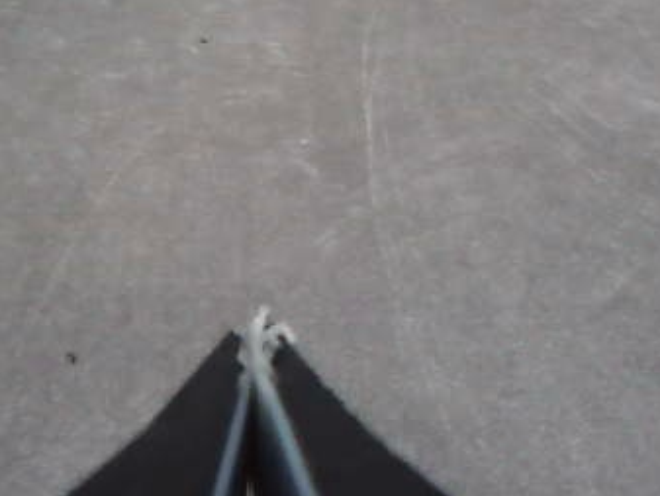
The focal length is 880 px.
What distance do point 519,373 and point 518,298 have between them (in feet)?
0.132

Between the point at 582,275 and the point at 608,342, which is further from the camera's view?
the point at 582,275

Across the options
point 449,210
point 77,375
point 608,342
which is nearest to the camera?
point 77,375

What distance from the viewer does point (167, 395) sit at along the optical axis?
282mm

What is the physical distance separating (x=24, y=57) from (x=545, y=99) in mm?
281

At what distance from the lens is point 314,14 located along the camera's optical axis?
54.1 cm

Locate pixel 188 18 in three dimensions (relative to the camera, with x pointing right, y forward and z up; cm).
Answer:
(-8.3, 50.9, 13.5)

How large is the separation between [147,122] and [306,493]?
342 mm

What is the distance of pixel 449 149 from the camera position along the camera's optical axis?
43.1 centimetres

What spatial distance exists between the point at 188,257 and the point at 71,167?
0.077 metres

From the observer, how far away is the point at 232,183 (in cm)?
38.1

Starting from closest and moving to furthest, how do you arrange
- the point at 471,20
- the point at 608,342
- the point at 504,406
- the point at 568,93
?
the point at 504,406 < the point at 608,342 < the point at 568,93 < the point at 471,20

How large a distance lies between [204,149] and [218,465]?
317 mm

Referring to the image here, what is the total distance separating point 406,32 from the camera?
0.538m

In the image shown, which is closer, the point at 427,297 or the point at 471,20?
the point at 427,297

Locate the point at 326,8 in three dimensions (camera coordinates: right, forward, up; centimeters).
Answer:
(-0.2, 54.9, 15.1)

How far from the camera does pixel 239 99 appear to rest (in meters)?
0.442

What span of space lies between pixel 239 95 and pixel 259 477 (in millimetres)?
348

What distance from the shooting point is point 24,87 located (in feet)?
1.369

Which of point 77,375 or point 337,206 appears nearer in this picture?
point 77,375

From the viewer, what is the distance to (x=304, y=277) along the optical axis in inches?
13.30

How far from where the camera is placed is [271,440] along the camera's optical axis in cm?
10.5

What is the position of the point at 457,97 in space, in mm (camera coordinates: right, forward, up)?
(68, 477, 81)
